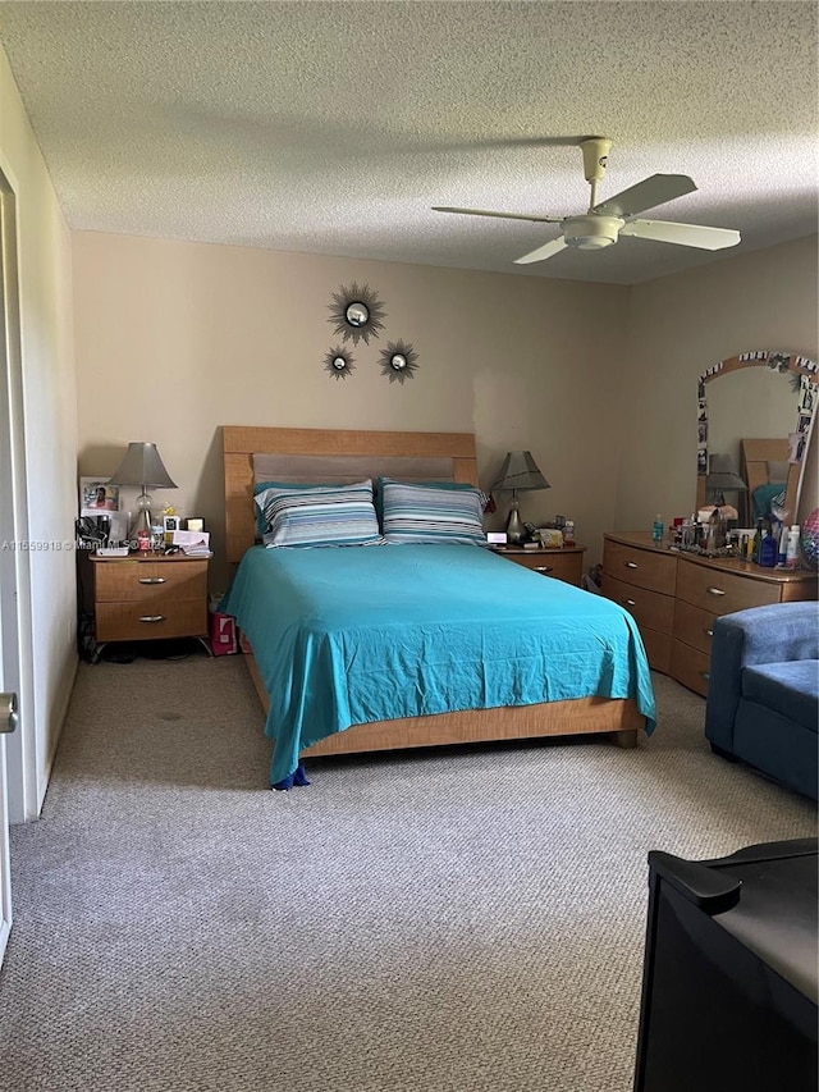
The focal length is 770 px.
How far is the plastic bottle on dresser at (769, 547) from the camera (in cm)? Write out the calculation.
Edge pixels: (770, 527), (766, 567)
Physical span ≈ 19.5 cm
Span in pixels = √((770 − 766)² + (567 − 527)²) = 40 px
Depth = focal length × physical span ÷ span in pixels = 770 × 19.5 ÷ 40 = 375.4 cm
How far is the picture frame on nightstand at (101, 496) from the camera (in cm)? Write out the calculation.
Edge pixels: (78, 496), (119, 496)
Physical span ≈ 23.2 cm
Span in pixels = 119 − 78 = 41 px
Depth = focal length × physical span ÷ span in pixels = 770 × 23.2 ÷ 41 = 435.7 cm
